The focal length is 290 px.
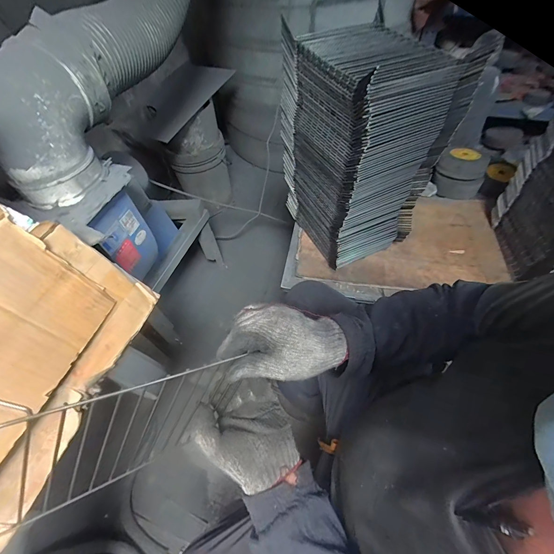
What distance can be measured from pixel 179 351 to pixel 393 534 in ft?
3.194

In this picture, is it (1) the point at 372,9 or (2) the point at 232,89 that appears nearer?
(1) the point at 372,9

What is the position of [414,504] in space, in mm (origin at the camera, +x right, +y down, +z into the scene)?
(135, 223, 280)

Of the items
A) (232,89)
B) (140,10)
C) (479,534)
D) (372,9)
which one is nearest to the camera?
(479,534)

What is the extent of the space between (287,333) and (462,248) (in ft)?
2.420

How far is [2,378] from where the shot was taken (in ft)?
1.060

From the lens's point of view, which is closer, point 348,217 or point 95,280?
point 95,280

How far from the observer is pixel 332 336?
356mm

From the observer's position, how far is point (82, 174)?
0.567 meters

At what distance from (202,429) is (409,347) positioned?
0.987 ft

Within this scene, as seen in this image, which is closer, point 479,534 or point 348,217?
point 479,534

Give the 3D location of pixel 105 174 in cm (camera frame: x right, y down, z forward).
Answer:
(-37.7, -22.4, 62.7)

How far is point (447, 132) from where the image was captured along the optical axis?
549 mm

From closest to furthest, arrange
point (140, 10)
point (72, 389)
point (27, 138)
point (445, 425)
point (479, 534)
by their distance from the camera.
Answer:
point (479, 534), point (445, 425), point (72, 389), point (27, 138), point (140, 10)

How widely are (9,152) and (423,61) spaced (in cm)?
70.7

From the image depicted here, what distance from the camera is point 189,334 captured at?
3.841 feet

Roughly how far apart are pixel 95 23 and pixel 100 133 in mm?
995

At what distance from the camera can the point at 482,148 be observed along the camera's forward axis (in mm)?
1959

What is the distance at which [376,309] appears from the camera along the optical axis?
407mm

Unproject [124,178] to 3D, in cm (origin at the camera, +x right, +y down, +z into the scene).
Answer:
(-33.7, -21.8, 63.2)

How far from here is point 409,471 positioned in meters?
0.307

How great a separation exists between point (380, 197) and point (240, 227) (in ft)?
2.741

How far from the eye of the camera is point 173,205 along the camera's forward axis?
1.108 metres
